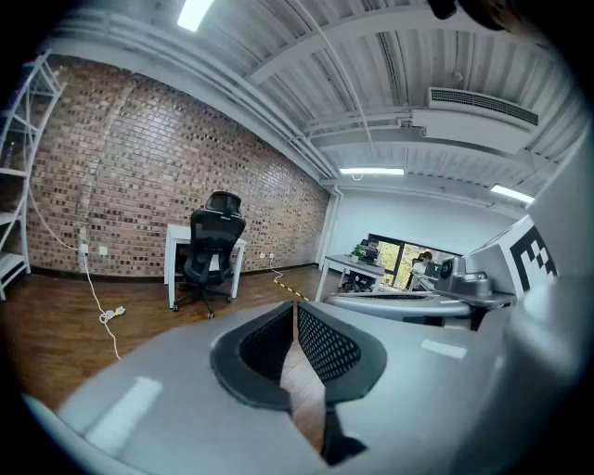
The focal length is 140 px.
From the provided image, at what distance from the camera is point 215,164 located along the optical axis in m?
1.575

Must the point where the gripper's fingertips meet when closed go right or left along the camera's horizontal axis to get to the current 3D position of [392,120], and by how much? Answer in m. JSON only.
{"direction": "right", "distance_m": 1.291}

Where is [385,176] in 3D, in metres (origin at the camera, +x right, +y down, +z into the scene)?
(2.043, -1.339, 2.757)

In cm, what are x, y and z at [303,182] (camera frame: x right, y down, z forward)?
(16.9, -121.3, 309.3)

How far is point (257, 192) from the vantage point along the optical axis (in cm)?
220.7

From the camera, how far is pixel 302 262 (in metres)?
3.727

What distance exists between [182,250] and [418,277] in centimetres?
335.5

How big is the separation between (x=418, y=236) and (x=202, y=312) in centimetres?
447.3

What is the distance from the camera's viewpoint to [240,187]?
76.89 inches

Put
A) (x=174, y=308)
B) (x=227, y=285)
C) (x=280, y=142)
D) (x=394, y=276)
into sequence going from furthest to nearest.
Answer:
(x=394, y=276), (x=280, y=142), (x=227, y=285), (x=174, y=308)

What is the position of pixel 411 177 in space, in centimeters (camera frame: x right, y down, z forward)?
(258.9, -129.2, 249.2)

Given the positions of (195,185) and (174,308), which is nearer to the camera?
(174,308)

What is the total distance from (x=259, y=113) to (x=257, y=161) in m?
0.735

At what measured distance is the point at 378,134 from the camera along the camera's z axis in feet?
5.746

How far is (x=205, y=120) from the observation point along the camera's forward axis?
1.272 m

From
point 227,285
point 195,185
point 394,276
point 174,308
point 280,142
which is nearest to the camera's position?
point 174,308

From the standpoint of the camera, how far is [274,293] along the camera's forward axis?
2.009 metres

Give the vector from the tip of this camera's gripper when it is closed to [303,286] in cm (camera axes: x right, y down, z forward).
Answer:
(13.1, 92.3, 244.3)

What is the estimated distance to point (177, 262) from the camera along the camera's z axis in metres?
1.105

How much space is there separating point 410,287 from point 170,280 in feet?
11.651

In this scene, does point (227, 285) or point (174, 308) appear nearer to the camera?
point (174, 308)

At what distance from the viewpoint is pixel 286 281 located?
8.474 ft

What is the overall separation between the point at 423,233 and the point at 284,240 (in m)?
3.502

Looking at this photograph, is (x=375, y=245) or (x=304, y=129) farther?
(x=375, y=245)

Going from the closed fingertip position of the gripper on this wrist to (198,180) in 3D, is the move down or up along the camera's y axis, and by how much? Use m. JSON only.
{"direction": "up", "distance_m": 0.729}

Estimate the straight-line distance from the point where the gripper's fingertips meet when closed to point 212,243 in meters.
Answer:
1.307

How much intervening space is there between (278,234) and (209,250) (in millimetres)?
1737
